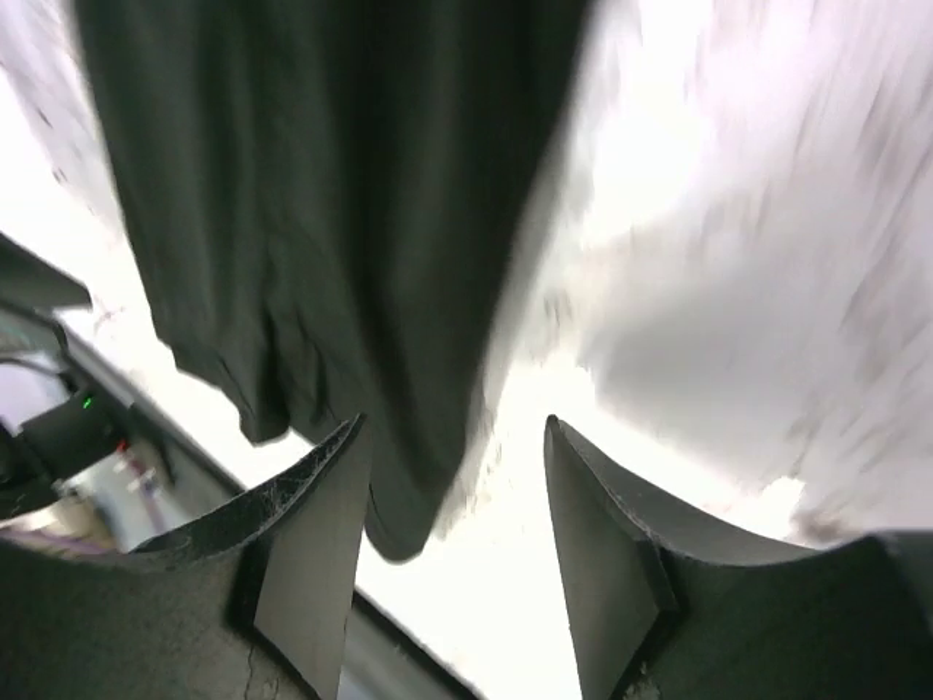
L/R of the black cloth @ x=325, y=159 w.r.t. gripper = left
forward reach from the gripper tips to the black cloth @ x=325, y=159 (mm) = 64
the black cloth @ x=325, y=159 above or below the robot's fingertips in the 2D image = above
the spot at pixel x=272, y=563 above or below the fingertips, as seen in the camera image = below
